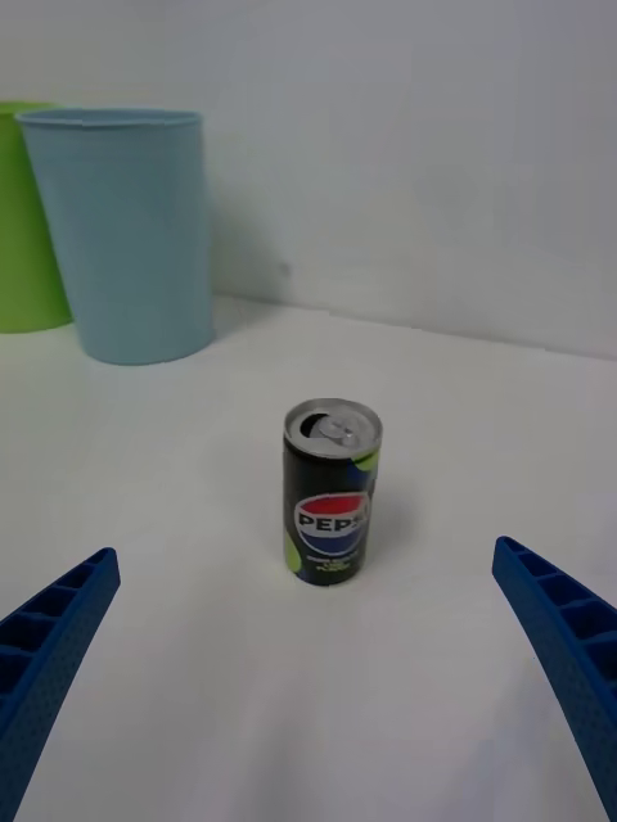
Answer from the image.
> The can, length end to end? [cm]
11.0cm
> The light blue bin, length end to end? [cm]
26.7cm
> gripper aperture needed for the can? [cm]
4.8cm
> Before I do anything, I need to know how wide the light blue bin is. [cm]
14.6cm
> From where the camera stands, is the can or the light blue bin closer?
The can
